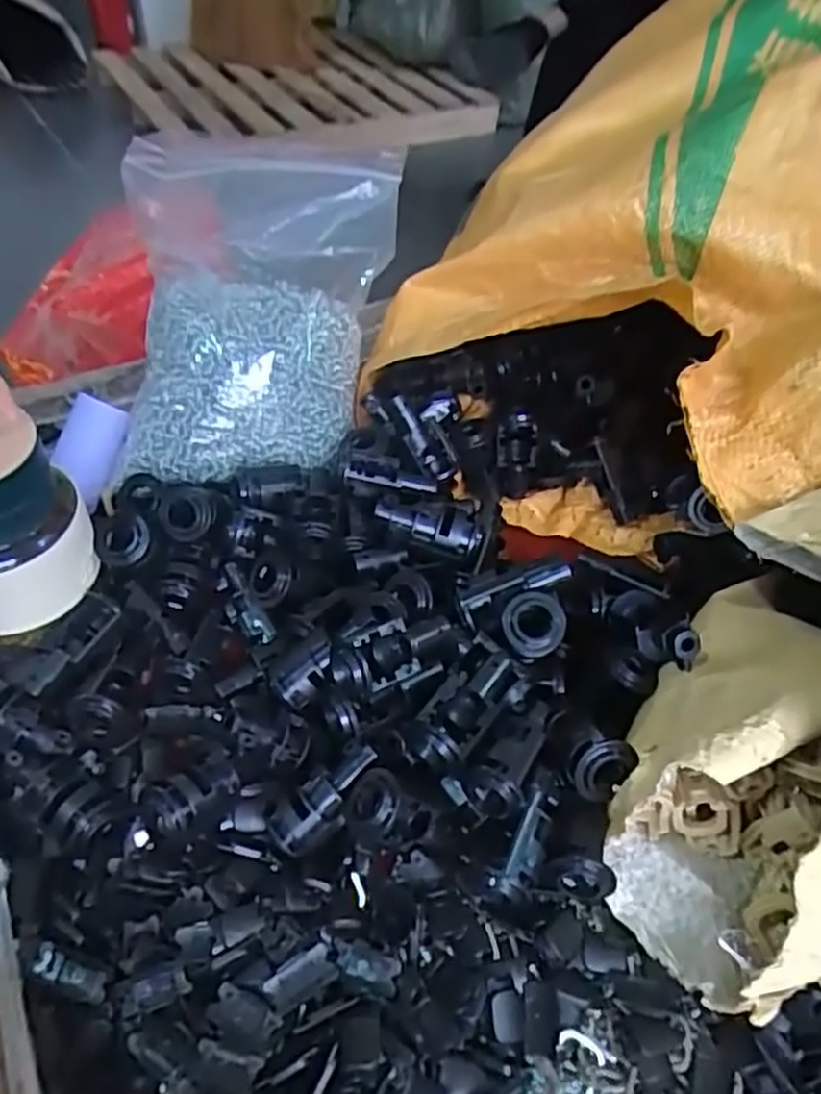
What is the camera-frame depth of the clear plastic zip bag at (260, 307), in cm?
40.9
